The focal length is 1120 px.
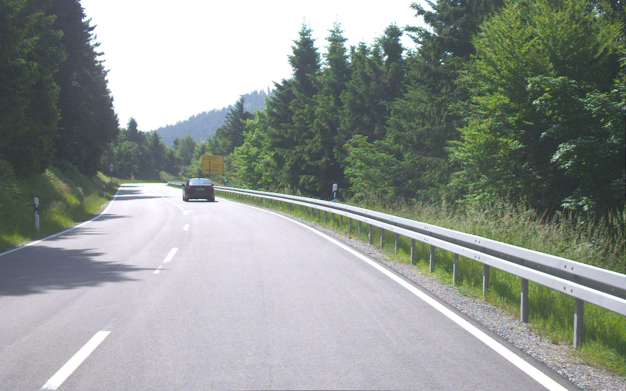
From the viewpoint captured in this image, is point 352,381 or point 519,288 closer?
point 352,381

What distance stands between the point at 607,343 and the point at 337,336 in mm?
2548

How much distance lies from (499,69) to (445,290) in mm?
18205

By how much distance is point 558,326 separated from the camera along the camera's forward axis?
10640 millimetres

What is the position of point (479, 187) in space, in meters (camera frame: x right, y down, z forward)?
(5.04, -0.12, 33.39)

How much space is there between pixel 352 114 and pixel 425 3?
31.0m

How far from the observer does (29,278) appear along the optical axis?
56.7 feet

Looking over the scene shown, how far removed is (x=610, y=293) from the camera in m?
9.17

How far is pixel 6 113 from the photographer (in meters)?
38.4

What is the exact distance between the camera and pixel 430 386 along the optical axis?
26.7 ft

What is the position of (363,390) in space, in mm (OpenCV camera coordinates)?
(374, 1405, 7924)

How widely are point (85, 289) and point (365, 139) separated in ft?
169

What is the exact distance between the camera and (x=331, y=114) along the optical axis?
2942 inches

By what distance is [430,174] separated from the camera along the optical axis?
48.8 m

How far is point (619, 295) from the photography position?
8.94m

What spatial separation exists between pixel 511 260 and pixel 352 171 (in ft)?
206

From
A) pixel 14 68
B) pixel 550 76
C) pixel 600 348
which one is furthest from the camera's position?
pixel 14 68

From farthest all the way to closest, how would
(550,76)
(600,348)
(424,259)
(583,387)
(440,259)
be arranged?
(550,76) > (424,259) > (440,259) > (600,348) > (583,387)

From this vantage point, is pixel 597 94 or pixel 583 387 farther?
pixel 597 94

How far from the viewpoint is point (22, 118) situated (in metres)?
39.7

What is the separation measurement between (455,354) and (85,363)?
10.4 feet

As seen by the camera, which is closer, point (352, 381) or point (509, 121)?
point (352, 381)

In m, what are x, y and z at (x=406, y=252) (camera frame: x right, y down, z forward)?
(1.85, 1.17, 21.61)
